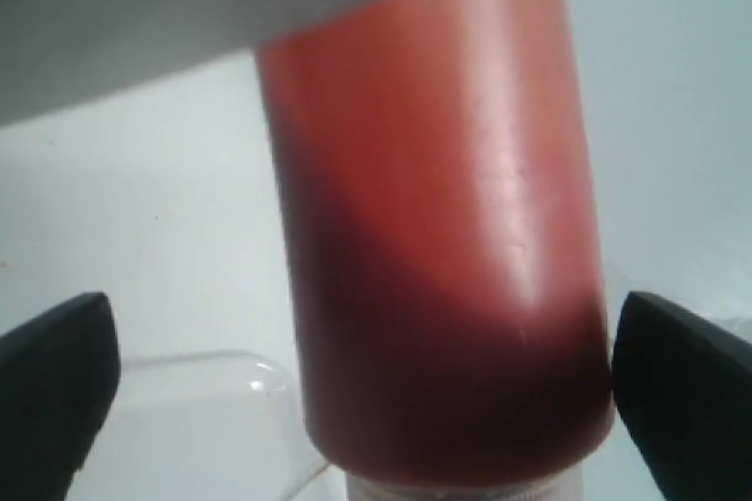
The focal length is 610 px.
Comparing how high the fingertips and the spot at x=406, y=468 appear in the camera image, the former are higher.
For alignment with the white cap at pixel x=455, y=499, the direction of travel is right.
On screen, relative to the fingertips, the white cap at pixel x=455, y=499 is lower.
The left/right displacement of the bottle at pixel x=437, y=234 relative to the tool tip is 1.1 centimetres right.
